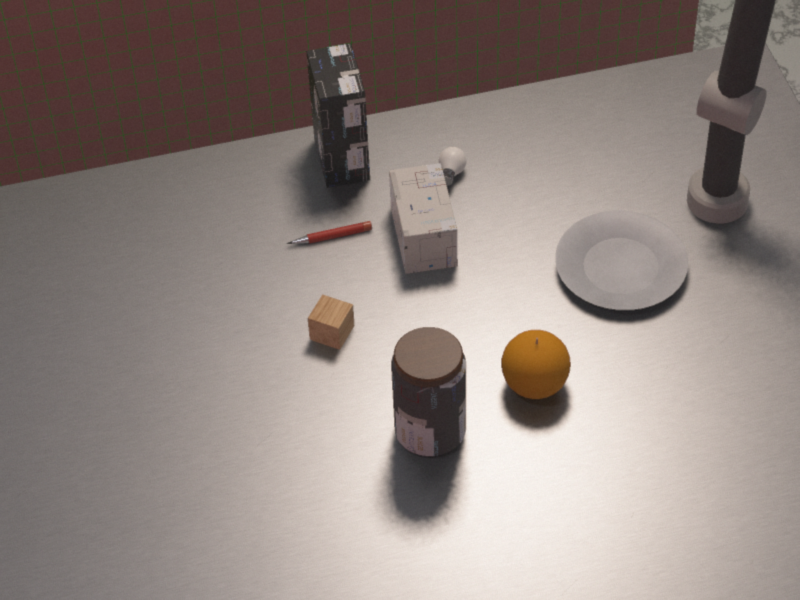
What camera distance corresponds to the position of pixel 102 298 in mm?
2400

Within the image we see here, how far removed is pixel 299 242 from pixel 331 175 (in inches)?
4.44

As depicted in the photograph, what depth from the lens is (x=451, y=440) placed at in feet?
7.244

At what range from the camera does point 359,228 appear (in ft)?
8.040

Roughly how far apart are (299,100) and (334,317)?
0.684m

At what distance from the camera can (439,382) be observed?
2.119 m

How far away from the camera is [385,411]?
227.0 centimetres

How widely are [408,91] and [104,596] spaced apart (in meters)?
1.119

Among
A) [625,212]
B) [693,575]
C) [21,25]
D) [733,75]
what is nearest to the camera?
[693,575]

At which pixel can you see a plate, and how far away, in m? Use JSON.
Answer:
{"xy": [621, 260], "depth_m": 2.410}

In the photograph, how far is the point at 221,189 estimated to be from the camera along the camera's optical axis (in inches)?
99.11

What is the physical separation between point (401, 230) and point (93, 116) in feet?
2.207

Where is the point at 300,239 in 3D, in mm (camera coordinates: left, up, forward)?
(129, 78, 2442)

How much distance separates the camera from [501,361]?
7.407 feet

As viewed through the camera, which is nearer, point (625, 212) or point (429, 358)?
point (429, 358)

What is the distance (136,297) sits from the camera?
239.9 centimetres

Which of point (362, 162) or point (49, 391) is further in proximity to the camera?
point (362, 162)

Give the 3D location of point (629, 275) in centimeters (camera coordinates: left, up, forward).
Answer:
(-29.2, 3.1, 239.3)
